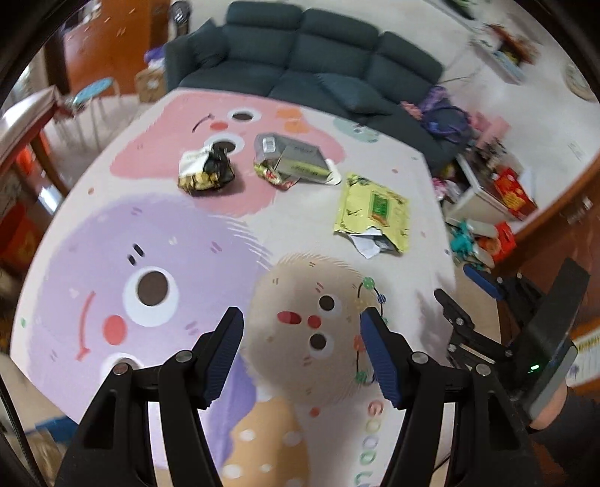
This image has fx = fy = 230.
Relative to the camera, the spot at pixel (292, 340) sits at a depth of 219 mm.
Of the spot at pixel (257, 131) and the spot at pixel (295, 350), the shallower in depth is the spot at pixel (295, 350).
The spot at pixel (295, 350) lies at a distance from the spot at pixel (319, 95) of about 1324 mm.
Measured from the camera, the spot at pixel (237, 320) is 108 mm away.
